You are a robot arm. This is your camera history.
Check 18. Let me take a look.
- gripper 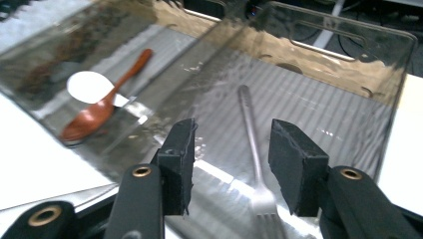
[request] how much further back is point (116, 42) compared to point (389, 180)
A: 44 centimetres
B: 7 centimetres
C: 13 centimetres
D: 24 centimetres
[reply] C: 13 centimetres
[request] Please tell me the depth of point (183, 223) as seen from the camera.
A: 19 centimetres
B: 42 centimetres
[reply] A: 19 centimetres
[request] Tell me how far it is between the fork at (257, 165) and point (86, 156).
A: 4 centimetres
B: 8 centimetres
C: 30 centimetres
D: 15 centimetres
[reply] D: 15 centimetres
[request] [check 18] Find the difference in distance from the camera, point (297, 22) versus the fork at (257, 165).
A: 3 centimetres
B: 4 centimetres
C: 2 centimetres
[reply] B: 4 centimetres
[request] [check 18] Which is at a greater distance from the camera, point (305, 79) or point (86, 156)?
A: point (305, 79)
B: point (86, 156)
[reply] A: point (305, 79)
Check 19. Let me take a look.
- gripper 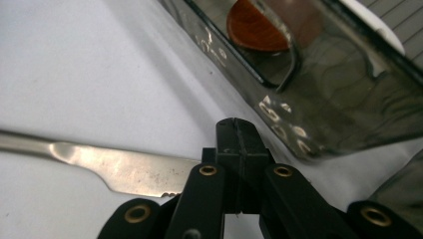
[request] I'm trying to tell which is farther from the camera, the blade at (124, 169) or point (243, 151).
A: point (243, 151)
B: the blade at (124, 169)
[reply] B: the blade at (124, 169)
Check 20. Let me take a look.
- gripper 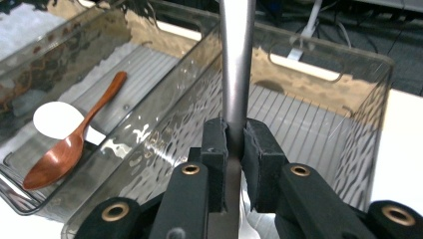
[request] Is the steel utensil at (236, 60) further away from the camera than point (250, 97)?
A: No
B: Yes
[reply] A: No
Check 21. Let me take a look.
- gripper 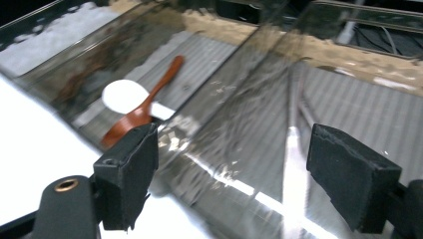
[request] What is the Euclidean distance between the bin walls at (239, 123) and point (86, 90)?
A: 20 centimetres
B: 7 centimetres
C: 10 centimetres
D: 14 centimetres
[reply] A: 20 centimetres
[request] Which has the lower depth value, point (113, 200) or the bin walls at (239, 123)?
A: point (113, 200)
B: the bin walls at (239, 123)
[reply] A: point (113, 200)
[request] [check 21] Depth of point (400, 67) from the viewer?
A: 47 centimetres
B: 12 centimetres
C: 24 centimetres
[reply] C: 24 centimetres
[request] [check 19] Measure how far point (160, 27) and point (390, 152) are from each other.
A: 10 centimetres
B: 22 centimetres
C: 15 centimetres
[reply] C: 15 centimetres
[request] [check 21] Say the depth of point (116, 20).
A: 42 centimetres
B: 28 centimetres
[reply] B: 28 centimetres
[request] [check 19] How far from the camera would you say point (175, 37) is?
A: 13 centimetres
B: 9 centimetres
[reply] A: 13 centimetres
